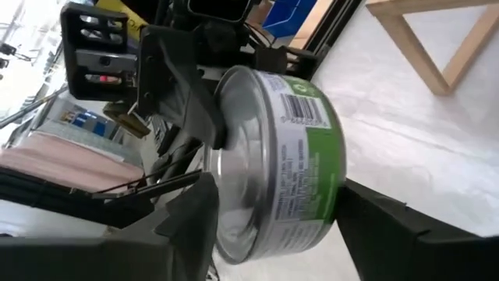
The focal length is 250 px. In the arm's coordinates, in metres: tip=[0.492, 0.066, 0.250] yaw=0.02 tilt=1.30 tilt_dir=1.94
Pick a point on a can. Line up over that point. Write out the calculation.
Can: pixel (277, 166)
Where the gripper would land: (279, 182)
Gap right in the picture: about 0.017 m
Gap up in the picture: about -0.010 m (measured parallel to the ground, though from here the point appears above the landing spot)
Picture right, in the arm's axes = (cos(yaw), sin(yaw)) = (cos(0.02), sin(0.02)) = (1.000, 0.020)
Picture up, in the arm's axes = (-sin(yaw), cos(yaw)) = (-0.020, 1.000)
Move = gap right * picture right + gap up * picture up = 0.017 * (1.000, 0.020) + (-0.010) * (-0.020, 1.000) = (0.017, -0.010) m
Target = tip + move = (0.492, 0.066) + (0.017, -0.010) = (0.509, 0.056) m
Length of the move = sqrt(0.017^2 + (-0.010)^2) = 0.01972 m
Lined up already (within 0.02 m)? 0.01972 < 0.02, so yes
